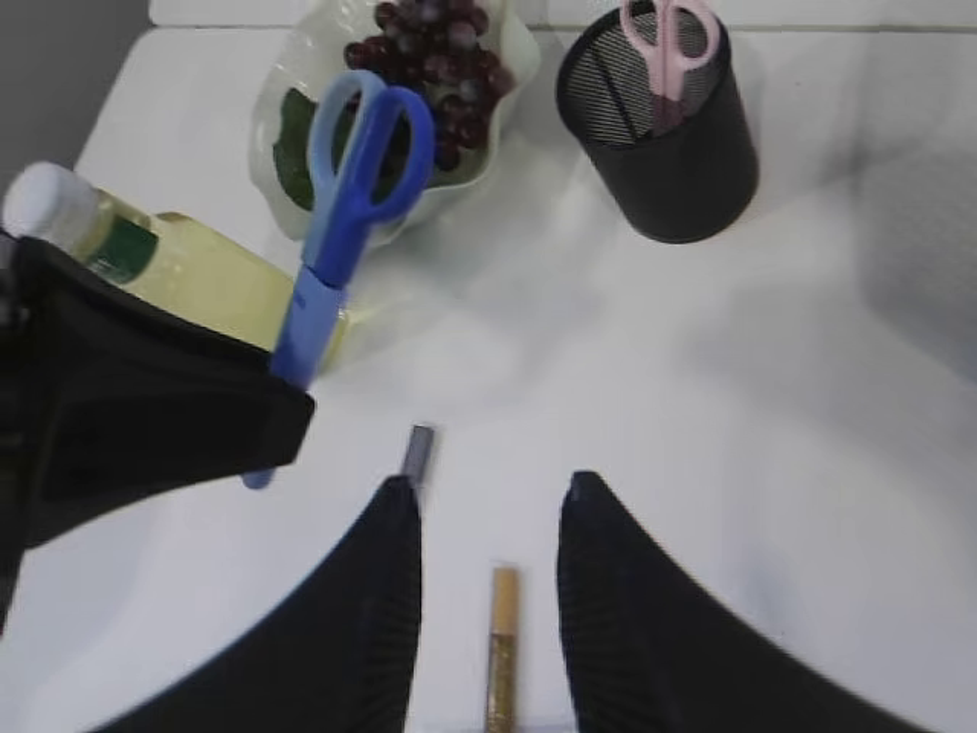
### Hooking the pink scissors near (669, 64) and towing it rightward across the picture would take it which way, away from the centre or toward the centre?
Away from the centre

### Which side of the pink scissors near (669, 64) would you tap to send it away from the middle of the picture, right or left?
Left

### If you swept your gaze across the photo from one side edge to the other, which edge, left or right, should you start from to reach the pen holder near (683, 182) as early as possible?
Right

